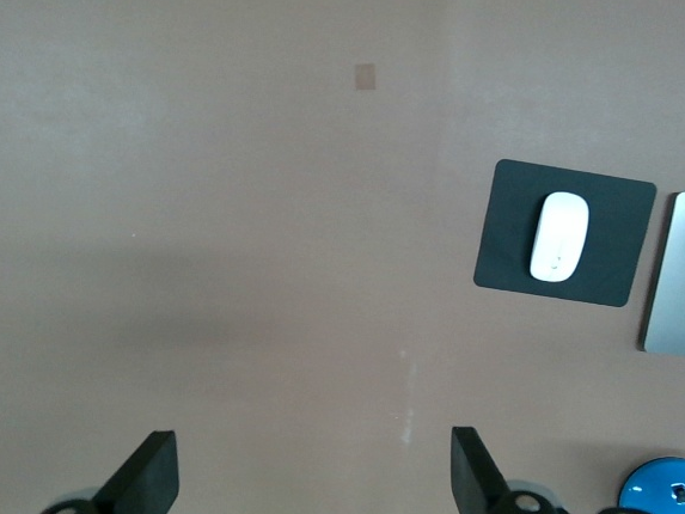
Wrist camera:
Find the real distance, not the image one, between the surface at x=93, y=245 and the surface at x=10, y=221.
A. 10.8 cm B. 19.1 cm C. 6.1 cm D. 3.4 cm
A
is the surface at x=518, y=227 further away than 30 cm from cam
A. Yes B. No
A
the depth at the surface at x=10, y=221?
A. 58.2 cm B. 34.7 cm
A
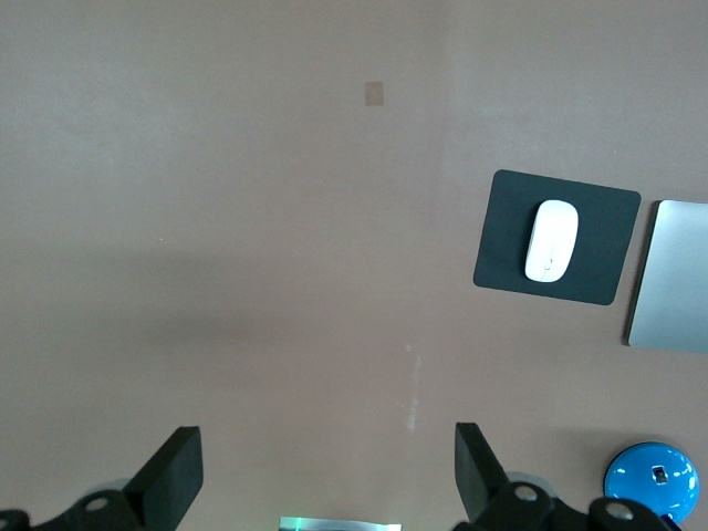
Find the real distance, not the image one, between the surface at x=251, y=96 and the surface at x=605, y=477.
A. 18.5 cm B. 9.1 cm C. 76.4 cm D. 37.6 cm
C
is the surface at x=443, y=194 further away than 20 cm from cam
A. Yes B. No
A
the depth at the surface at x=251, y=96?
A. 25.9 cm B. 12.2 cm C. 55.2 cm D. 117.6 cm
C
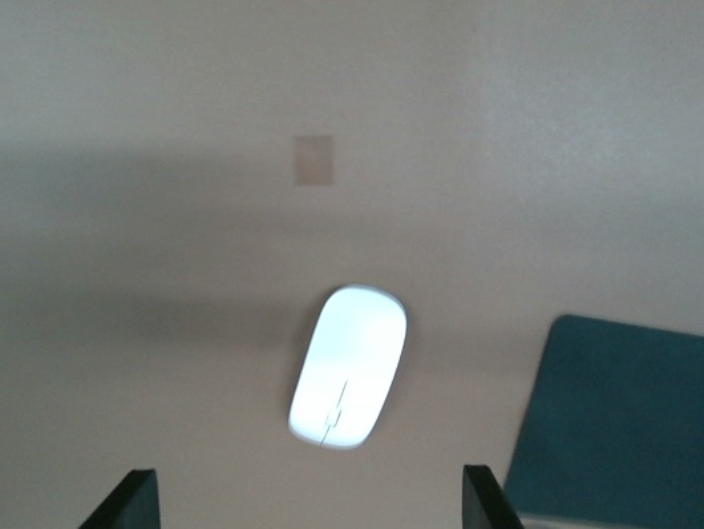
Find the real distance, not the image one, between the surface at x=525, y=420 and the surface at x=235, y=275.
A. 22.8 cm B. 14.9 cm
A
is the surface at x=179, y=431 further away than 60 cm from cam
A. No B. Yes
A
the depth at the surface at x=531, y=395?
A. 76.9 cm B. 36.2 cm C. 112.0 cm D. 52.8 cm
B
